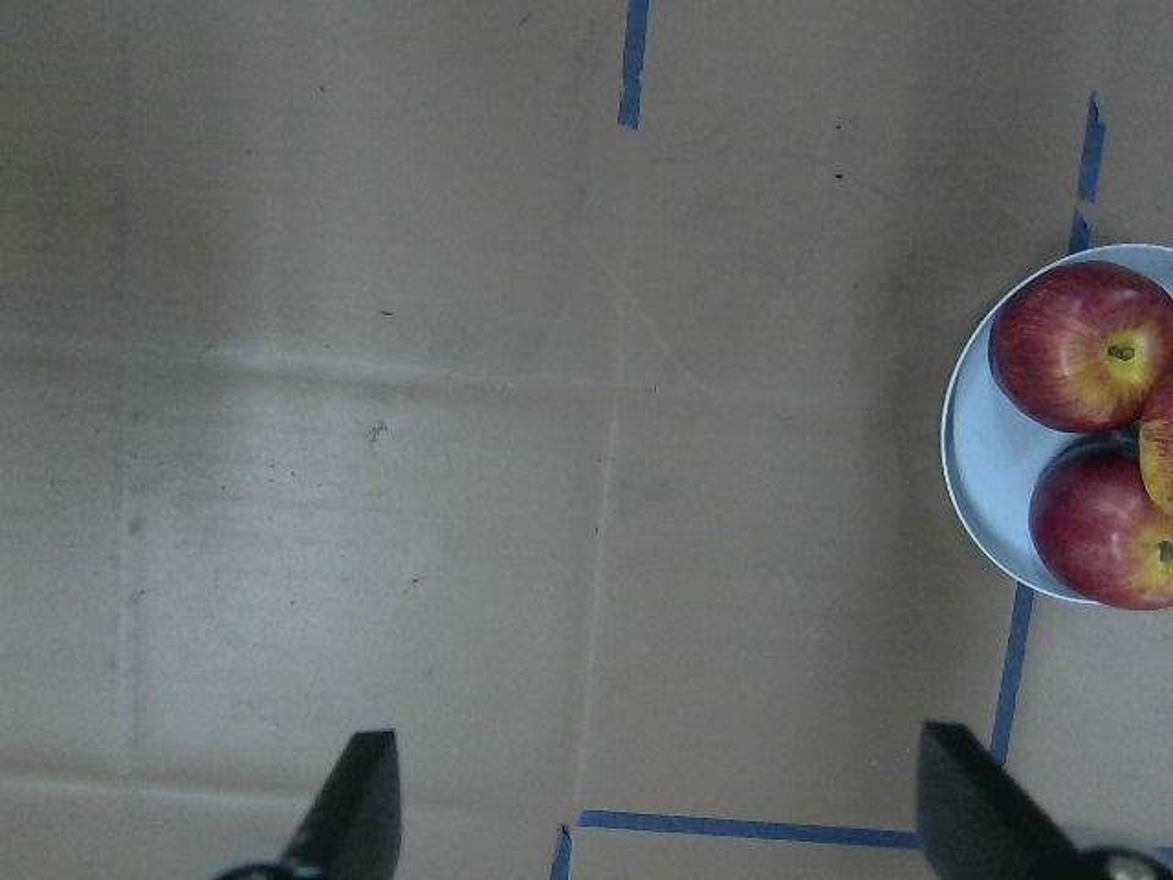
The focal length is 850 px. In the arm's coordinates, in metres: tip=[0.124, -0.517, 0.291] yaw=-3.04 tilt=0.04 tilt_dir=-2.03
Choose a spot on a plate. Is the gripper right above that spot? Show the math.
Plate: at (970, 440)
Going straight down, the gripper lands at: (606, 515)
Gap right in the picture ≈ 0.188 m
Gap up in the picture ≈ 0.036 m
Picture right, in the arm's axes = (cos(yaw), sin(yaw)) = (cos(-3.04), sin(-3.04)) = (-0.995, -0.101)
Picture up, in the arm's axes = (-sin(yaw), cos(yaw)) = (0.101, -0.995)
Move = gap right × picture right + gap up × picture up = 0.188 × (-0.995, -0.101) + 0.036 × (0.101, -0.995) = (-0.183, -0.055) m
New position = tip + move = (0.124, -0.517) + (-0.183, -0.055) = (-0.059, -0.572) m
Distance to move = √((-0.183)² + (-0.055)²) = 0.191 m
Lined up (within 0.02 m)? 0.191 ≥ 0.02, so no
